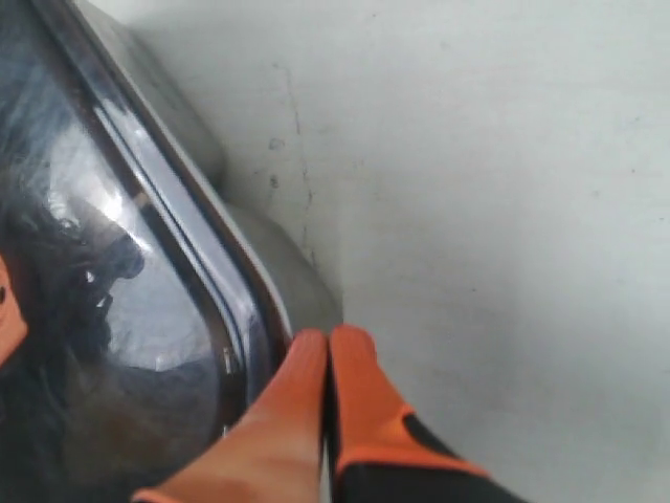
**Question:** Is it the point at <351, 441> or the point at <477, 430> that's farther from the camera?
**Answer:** point at <477, 430>

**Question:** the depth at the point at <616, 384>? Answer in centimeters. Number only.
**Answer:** 15.6

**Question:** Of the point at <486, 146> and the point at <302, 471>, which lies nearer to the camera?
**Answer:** point at <302, 471>

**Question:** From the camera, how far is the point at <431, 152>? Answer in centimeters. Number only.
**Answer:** 18.3

